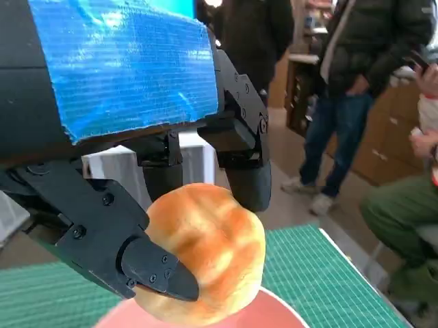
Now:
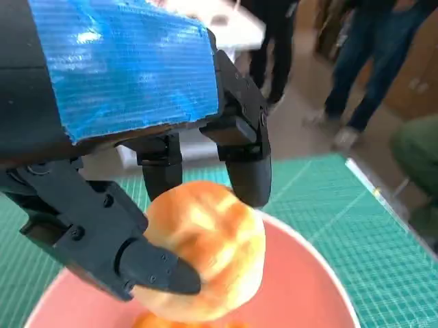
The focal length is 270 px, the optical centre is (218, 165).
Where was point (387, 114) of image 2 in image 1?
[356, 180]
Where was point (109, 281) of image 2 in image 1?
on the gripper
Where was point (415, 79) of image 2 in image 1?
[375, 150]
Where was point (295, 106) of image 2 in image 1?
[273, 174]
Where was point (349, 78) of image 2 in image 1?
[318, 150]
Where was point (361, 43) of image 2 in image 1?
[325, 121]
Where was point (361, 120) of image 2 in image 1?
[333, 187]
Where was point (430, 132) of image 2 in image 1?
[392, 198]
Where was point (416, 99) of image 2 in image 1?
[379, 167]
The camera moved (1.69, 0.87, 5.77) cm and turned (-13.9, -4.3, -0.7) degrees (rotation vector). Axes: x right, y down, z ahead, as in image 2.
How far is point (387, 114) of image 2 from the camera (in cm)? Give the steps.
Same point in image 1: (356, 180)
Lens distortion: small
With the camera's turn undone = (356, 180) rotated by (13.9, 4.3, 0.7) degrees = (385, 115)
Shift in x = 385 - 387 = -2 px, too small to triangulate
Estimated depth ~ 199.4 cm
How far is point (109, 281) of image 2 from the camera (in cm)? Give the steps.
Same point in image 1: it moves with the camera, so can't triangulate
Estimated depth ~ 7.9 cm
